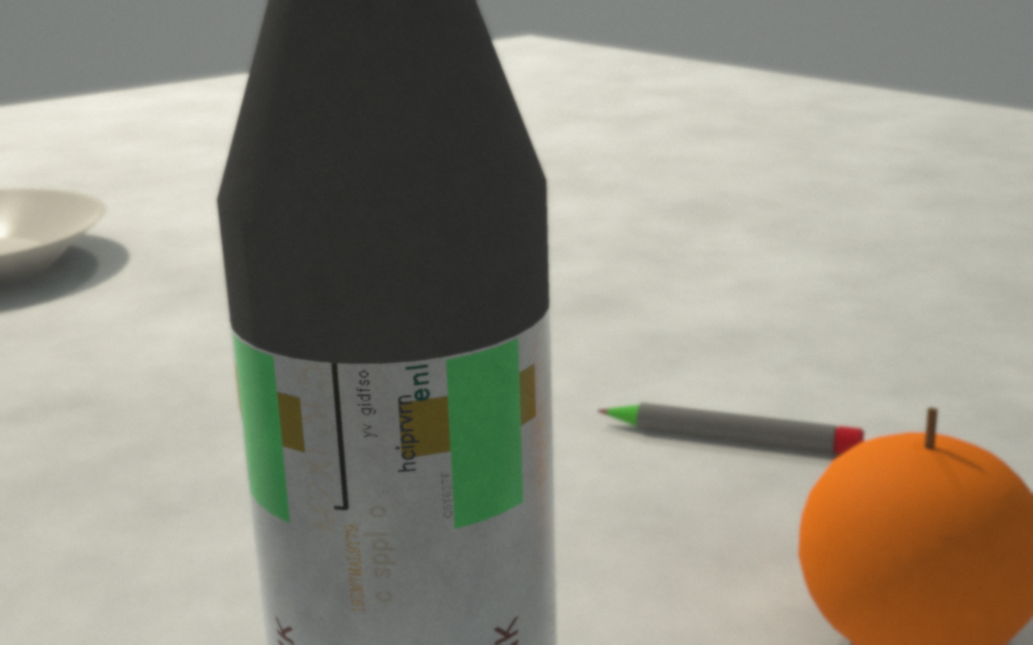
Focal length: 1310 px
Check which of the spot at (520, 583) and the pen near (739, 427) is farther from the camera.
The pen near (739, 427) is deeper.

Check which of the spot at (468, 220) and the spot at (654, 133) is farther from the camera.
The spot at (654, 133) is deeper.

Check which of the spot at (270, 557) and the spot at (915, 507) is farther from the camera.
The spot at (915, 507) is deeper.

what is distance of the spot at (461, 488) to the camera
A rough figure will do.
That's 23 centimeters.

